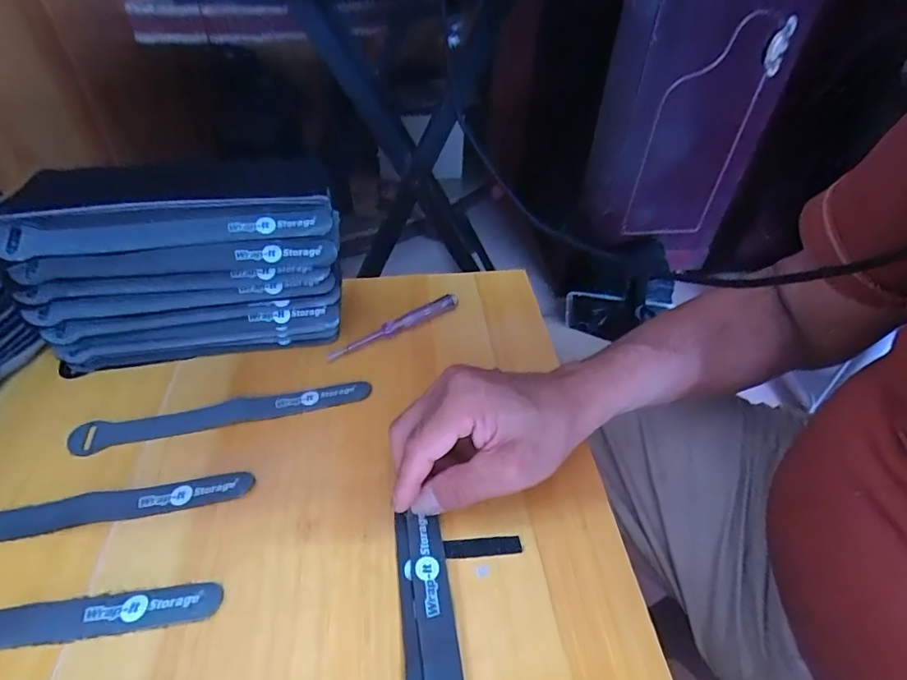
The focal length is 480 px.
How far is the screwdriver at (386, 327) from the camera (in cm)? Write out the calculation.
Edge pixels: (326, 358), (457, 298)
Physical span across the view ≈ 12.0 cm
Apparent span = √((457 - 326)² + (358 - 298)²) = 144 px
Distance = focal length · physical span / apparent span = 480 · 12.0 / 144 = 40.0 cm
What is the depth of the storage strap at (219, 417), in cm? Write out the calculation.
Edge pixels: (66, 442), (369, 383)
Physical span across the view ≈ 21.8 cm
Apparent span = √((369 - 66)² + (442 - 383)²) = 309 px
Distance = focal length · physical span / apparent span = 480 · 21.8 / 309 = 33.9 cm
